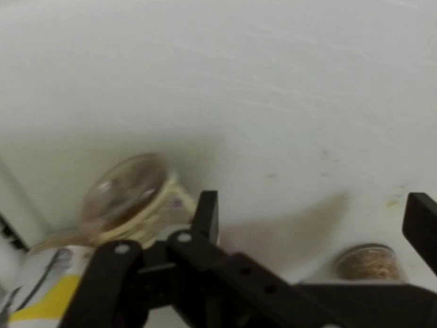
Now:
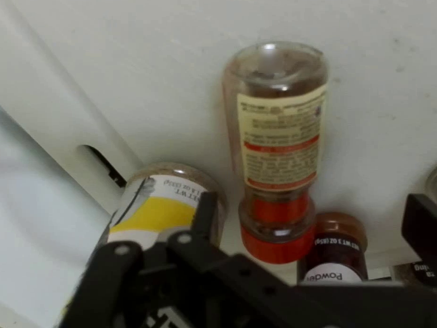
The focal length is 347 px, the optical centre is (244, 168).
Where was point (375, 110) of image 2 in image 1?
[300, 203]
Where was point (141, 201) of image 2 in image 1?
[54, 280]
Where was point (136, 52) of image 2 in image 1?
[74, 122]
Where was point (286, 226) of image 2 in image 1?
hidden
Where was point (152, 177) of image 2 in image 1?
[68, 248]
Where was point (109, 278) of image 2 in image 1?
on the gripper
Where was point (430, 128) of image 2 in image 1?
[341, 222]
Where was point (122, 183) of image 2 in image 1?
[23, 245]
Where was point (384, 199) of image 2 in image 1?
[296, 276]
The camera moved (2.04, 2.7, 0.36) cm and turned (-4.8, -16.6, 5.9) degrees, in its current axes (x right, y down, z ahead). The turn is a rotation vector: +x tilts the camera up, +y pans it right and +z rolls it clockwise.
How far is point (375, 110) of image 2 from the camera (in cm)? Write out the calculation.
Match in image 1: (300, 203)
Lens distortion: small
Corrected for the turn = (300, 203) rotated by (4.8, 16.6, -5.9) degrees = (413, 164)
Parallax in y = 164 − 110 = 54 px
Pixels from centre = 164 − 168 = -4 px
Depth = (focal length × move down − pixels from centre × move ahead) / parallax = (347 × 2.7 − (-4) × 0.36) / 54 = (936.9 − (-1.44)) / 54 = 938.34 / 54 = 17.4 cm
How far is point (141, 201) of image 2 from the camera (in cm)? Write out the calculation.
Match in image 1: (54, 280)
Lens distortion: small
Corrected for the turn = (54, 280) rotated by (4.8, 16.6, -5.9) degrees = (181, 251)
Parallax in y = 251 − 201 = 50 px
Pixels from centre = 251 − 168 = 83 px
Depth = (focal length × move down − pixels from centre × move ahead) / parallax = (347 × 2.7 − 83 × 0.36) / 50 = (936.9 − 29.88) / 50 = 907.02 / 50 = 18.1 cm
